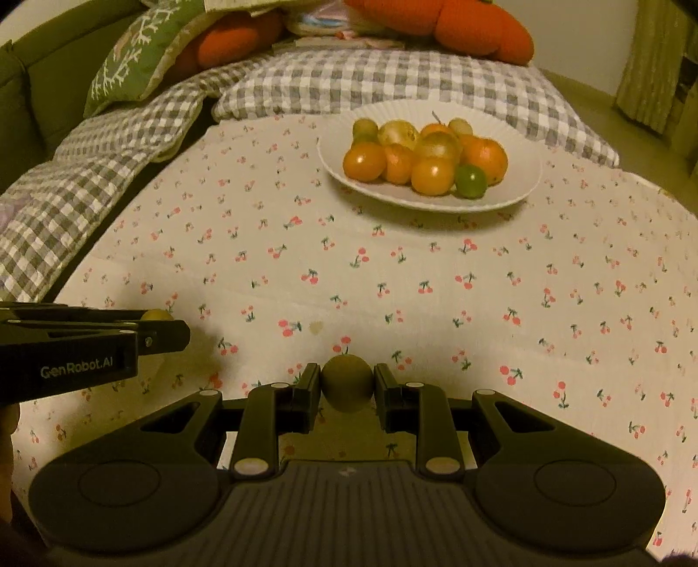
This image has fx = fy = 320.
Prompt: What's the z-distance of the point at 348,292 from the camera? (Unit: inches) Roughly is fine. Answer in a sentence.
Response: The camera sees the point at 348,292 at a depth of 9in.

Prompt: Who is nearer to the camera, the point at 95,416 or the point at 330,210? Answer in a sentence.
Response: Of the point at 330,210 and the point at 95,416, the one nearer the lens is the point at 95,416.

Prompt: Need to know if the point at 373,203 is further from the camera than the point at 422,54.
Response: No.

Prompt: Tell me the distance from the camera to the point at 471,120. (Unit: inches) Roughly is fine. Answer in a sentence.
Response: The point at 471,120 is at a depth of 12in.

Prompt: Please report the distance between the lens and the point at 156,236. (Unit: inches) Roughly is fine. Answer in a sentence.
Response: The point at 156,236 has a depth from the camera of 12in.

Prompt: Estimate the true distance between the point at 156,236 and the point at 95,416. (Unit: inches) Roughly is fine. Answer in a sentence.
Response: The distance separating the point at 156,236 and the point at 95,416 is roughly 8in.

